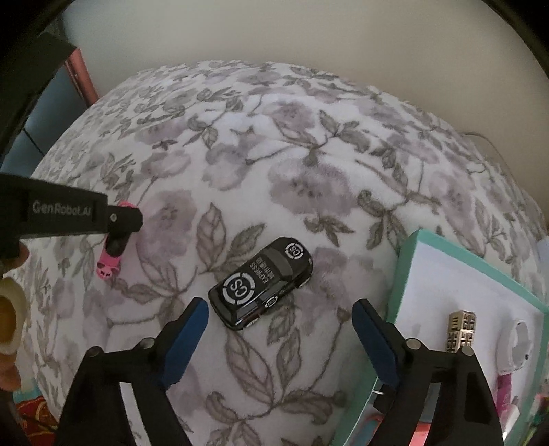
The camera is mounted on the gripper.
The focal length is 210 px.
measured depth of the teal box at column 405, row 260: 126 mm
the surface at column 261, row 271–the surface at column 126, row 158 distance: 243 mm
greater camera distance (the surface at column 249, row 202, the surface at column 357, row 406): The surface at column 249, row 202
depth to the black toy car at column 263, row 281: 118 mm
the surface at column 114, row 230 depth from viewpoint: 118 mm
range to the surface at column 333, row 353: 122 mm
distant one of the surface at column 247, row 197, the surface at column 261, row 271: The surface at column 247, row 197
